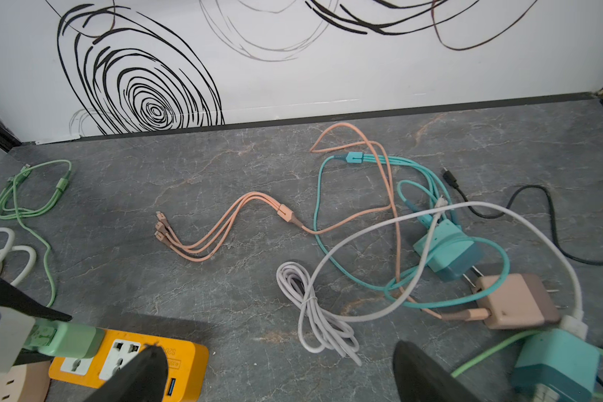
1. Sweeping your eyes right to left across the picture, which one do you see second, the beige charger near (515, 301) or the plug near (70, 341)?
The plug.
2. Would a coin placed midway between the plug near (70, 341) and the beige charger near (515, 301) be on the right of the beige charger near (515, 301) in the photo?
No.
